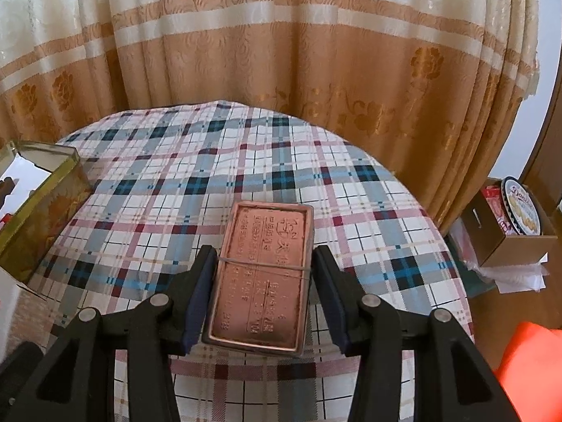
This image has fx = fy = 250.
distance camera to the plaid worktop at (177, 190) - 22.8 cm.
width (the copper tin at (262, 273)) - 4.0 cm.
